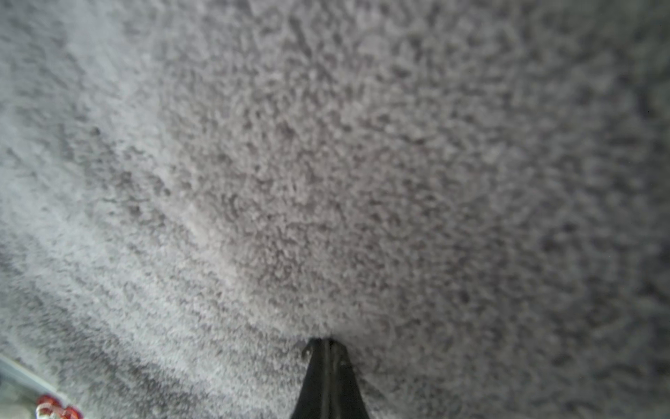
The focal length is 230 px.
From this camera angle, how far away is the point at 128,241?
87 millimetres

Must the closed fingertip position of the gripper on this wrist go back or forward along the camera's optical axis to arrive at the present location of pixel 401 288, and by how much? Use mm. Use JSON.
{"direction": "back", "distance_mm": 24}

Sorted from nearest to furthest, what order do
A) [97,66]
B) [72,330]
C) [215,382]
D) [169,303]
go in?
[97,66], [169,303], [215,382], [72,330]

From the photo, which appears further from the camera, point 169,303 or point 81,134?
point 169,303

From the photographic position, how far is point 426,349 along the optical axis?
0.077 metres

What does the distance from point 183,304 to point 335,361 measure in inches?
2.87

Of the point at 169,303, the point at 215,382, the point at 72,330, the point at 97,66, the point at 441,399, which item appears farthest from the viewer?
the point at 72,330

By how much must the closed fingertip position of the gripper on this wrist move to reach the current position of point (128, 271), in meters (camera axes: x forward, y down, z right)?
(0.010, -0.025, -0.087)

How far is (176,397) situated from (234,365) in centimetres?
7.3

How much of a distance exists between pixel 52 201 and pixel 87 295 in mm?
65

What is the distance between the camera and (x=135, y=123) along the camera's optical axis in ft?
0.213

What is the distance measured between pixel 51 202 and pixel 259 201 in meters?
0.091

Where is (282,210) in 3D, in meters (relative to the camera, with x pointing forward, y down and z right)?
(0.069, 0.000, -0.013)

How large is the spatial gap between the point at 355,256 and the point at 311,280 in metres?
0.019

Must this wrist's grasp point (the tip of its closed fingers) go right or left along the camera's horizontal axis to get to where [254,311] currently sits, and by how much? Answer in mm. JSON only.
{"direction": "left", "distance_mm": 28}

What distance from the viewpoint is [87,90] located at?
0.213 feet

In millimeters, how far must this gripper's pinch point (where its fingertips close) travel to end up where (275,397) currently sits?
52

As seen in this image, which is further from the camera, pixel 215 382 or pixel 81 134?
pixel 215 382

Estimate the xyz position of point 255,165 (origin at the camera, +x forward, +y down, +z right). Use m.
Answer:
(0.063, -0.011, -0.019)

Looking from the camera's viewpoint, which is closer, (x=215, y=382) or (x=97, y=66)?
(x=97, y=66)

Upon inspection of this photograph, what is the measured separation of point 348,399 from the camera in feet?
0.206

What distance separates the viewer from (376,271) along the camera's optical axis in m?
0.070

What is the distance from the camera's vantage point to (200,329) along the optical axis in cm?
11.2

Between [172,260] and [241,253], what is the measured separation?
33mm

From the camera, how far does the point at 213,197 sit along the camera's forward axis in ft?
0.230

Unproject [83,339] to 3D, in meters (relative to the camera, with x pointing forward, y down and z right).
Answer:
(0.156, 0.080, -0.161)

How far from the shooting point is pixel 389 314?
75mm
